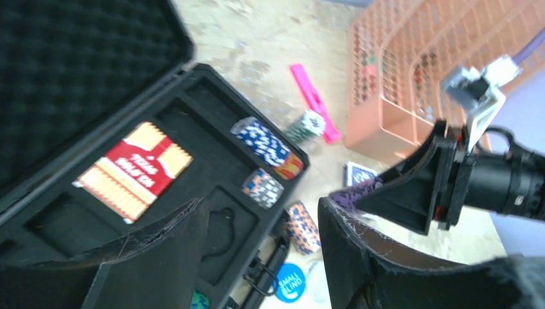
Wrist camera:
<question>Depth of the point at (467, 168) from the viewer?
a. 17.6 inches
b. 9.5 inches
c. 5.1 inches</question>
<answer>b. 9.5 inches</answer>
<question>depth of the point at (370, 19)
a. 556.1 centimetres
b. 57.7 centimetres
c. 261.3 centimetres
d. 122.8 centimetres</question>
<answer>b. 57.7 centimetres</answer>
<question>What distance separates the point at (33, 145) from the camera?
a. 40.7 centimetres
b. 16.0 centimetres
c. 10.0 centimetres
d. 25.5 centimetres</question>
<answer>d. 25.5 centimetres</answer>
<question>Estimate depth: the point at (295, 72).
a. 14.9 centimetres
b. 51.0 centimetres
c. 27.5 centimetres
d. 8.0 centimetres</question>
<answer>b. 51.0 centimetres</answer>
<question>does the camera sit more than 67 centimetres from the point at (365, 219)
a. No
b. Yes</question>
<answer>a. No</answer>
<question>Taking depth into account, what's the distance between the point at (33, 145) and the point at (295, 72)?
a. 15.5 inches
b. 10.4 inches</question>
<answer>a. 15.5 inches</answer>
